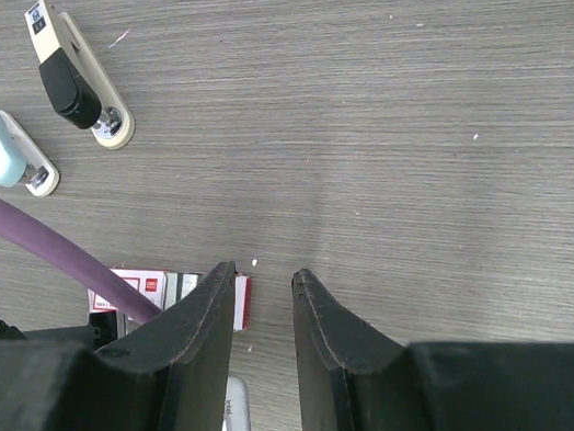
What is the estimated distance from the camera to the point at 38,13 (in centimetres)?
36.1

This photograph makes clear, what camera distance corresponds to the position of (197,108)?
0.35 metres

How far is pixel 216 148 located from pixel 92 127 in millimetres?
112

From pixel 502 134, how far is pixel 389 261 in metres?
0.11

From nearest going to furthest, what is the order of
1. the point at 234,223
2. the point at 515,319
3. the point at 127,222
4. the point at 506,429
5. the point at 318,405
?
the point at 506,429 < the point at 318,405 < the point at 515,319 < the point at 234,223 < the point at 127,222

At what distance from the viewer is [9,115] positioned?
395 mm

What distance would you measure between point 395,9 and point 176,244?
23.8 centimetres

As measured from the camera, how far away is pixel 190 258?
0.33 meters

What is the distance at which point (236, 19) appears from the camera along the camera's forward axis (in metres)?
0.35

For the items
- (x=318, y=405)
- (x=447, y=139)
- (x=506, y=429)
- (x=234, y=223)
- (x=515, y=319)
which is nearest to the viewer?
(x=506, y=429)

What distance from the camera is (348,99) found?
313 mm

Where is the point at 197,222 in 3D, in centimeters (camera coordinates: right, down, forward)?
(-6.9, 0.5, 33.1)

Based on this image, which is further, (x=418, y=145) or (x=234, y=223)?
(x=234, y=223)

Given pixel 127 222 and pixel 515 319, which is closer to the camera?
pixel 515 319

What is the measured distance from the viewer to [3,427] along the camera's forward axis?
2.9 centimetres

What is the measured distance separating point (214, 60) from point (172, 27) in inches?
2.16

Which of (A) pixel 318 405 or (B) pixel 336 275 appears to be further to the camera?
(B) pixel 336 275

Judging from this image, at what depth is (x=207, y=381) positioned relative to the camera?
8.7cm

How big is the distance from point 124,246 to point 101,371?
326 millimetres

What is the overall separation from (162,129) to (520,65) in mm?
266

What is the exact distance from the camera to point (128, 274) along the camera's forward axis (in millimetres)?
327

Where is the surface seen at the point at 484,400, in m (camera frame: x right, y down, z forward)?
(0.015, 0.014, 0.032)

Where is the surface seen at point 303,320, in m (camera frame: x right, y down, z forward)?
(0.004, 0.025, 0.101)
